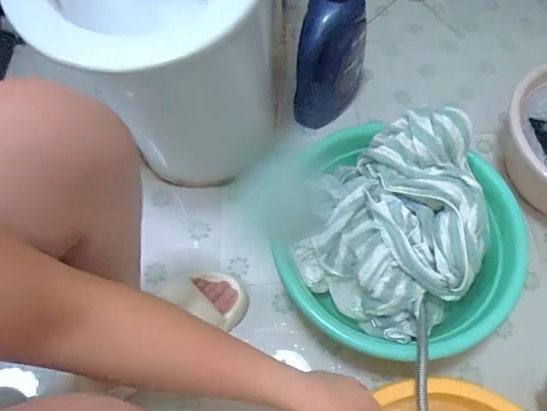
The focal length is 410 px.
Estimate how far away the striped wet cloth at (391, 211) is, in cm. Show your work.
Edge pixels: (408, 111), (408, 342)
Physical size ~ 36.9 cm
Size in the image = 342 - 111 = 231 px
Depth = focal length * physical size / size in the image = 410 * 36.9 / 231 = 65.5 cm
